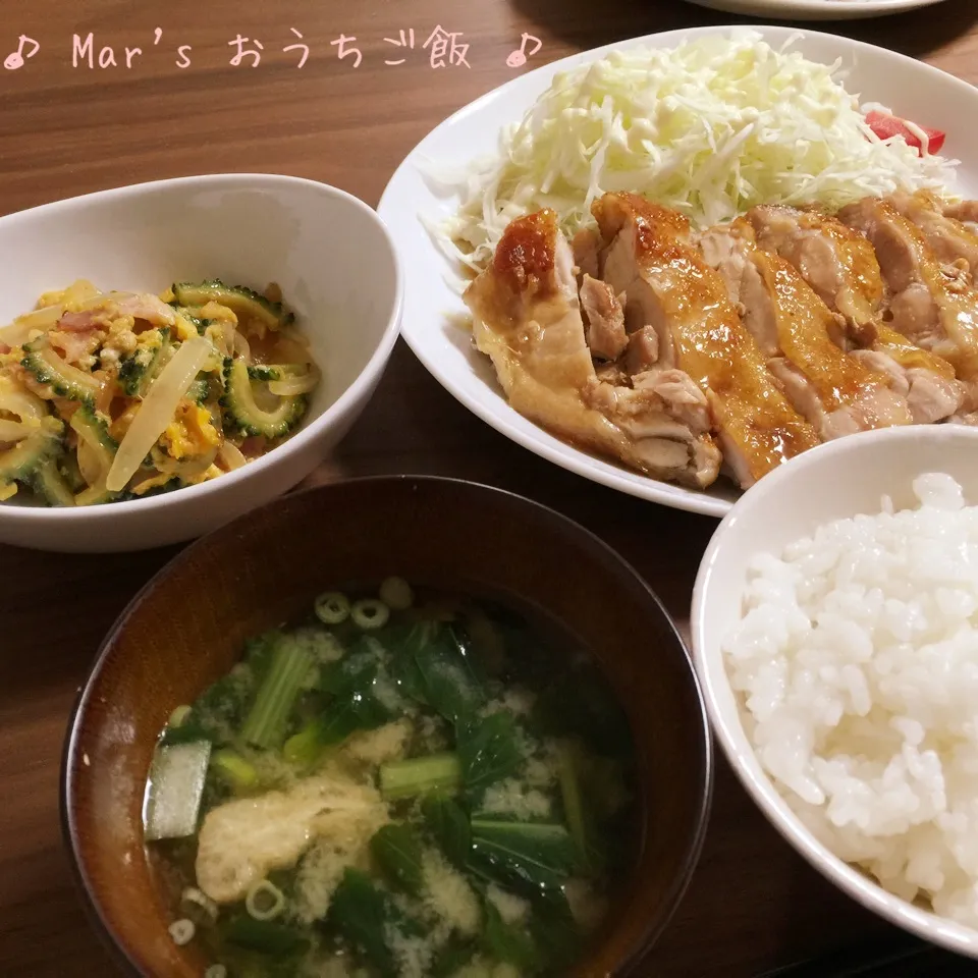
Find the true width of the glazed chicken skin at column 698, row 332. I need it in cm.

~2.3 centimeters

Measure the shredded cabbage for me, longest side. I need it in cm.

~14.3 centimeters

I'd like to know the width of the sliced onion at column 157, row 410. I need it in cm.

~0.7 centimeters

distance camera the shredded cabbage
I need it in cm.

~36.5 centimeters

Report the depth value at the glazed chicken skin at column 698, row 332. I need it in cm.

~30.1 centimeters

